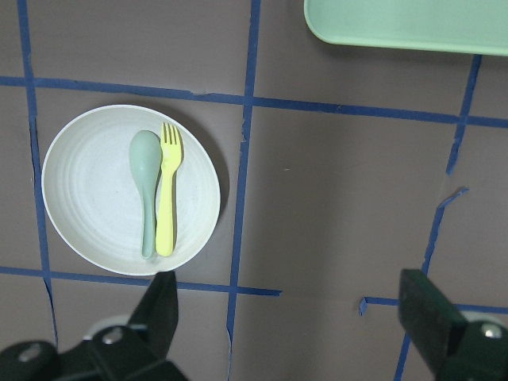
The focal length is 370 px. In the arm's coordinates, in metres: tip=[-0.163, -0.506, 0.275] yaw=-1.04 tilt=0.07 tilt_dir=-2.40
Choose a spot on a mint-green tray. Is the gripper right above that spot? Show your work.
Mint-green tray: pixel (443, 25)
Spot straight below the gripper: (272, 157)
Error right in the image ≈ 0.177 m
Error up in the image ≈ 0.136 m
Image right, in the arm's axes = (cos(yaw), sin(yaw)) = (cos(-1.04), sin(-1.04)) = (0.506, -0.862)
Image up, in the arm's axes = (-sin(yaw), cos(yaw)) = (0.862, 0.506)
Move = error right × image right + error up × image up = 0.177 × (0.506, -0.862) + 0.136 × (0.862, 0.506) = (0.207, -0.084) m
Target = tip + move = (-0.163, -0.506) + (0.207, -0.084) = (0.044, -0.590) m
Distance to move = √(0.207² + (-0.084)²) = 0.223 m
Lined up (within 0.02 m)? 0.223 ≥ 0.02, so no
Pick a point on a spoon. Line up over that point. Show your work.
Spoon: pixel (145, 155)
Spot straight below the gripper: (272, 157)
Error right in the image ≈ -0.140 m
Error up in the image ≈ 0.008 m
Image right, in the arm's axes = (cos(yaw), sin(yaw)) = (cos(-1.04), sin(-1.04)) = (0.506, -0.862)
Image up, in the arm's axes = (-sin(yaw), cos(yaw)) = (0.862, 0.506)
Move = error right × image right + error up × image up = -0.140 × (0.506, -0.862) + 0.008 × (0.862, 0.506) = (-0.064, 0.125) m
Target = tip + move = (-0.163, -0.506) + (-0.064, 0.125) = (-0.227, -0.381) m
Distance to move = √((-0.064)² + 0.125²) = 0.140 m
Lined up before the move (within 0.02 m)? 0.140 ≥ 0.02, so no
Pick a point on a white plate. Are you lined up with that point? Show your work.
White plate: pixel (92, 202)
Spot straight below the gripper: (272, 157)
Error right in the image ≈ -0.213 m
Error up in the image ≈ -0.050 m
Image right, in the arm's axes = (cos(yaw), sin(yaw)) = (cos(-1.04), sin(-1.04)) = (0.506, -0.862)
Image up, in the arm's axes = (-sin(yaw), cos(yaw)) = (0.862, 0.506)
Move = error right × image right + error up × image up = -0.213 × (0.506, -0.862) + (-0.050) × (0.862, 0.506) = (-0.151, 0.158) m
Target = tip + move = (-0.163, -0.506) + (-0.151, 0.158) = (-0.314, -0.348) m
Distance to move = √((-0.151)² + 0.158²) = 0.219 m
Lined up (within 0.02 m)? 0.219 ≥ 0.02, so no
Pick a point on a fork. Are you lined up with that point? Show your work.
Fork: pixel (170, 134)
Spot straight below the gripper: (272, 157)
Error right in the image ≈ -0.112 m
Error up in the image ≈ 0.030 m
Image right, in the arm's axes = (cos(yaw), sin(yaw)) = (cos(-1.04), sin(-1.04)) = (0.506, -0.862)
Image up, in the arm's axes = (-sin(yaw), cos(yaw)) = (0.862, 0.506)
Move = error right × image right + error up × image up = -0.112 × (0.506, -0.862) + 0.030 × (0.862, 0.506) = (-0.031, 0.112) m
Target = tip + move = (-0.163, -0.506) + (-0.031, 0.112) = (-0.194, -0.394) m
Distance to move = √((-0.031)² + 0.112²) = 0.116 m
Lined up (within 0.02 m)? 0.116 ≥ 0.02, so no
